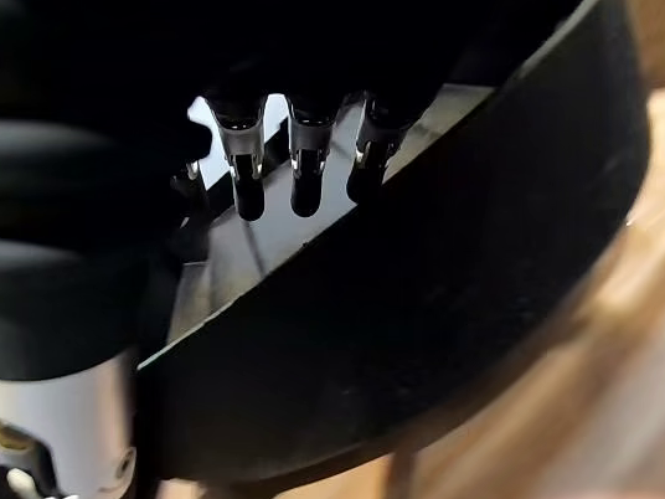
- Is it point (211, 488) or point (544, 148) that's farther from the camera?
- Point (211, 488) is the farther one.
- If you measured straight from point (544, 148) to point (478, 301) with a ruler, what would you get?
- Just about 2.8 centimeters.
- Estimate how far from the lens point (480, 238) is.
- I'd estimate 7.2 centimeters.
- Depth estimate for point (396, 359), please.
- 7.6 centimeters from the camera.
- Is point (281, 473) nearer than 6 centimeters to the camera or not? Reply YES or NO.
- NO.
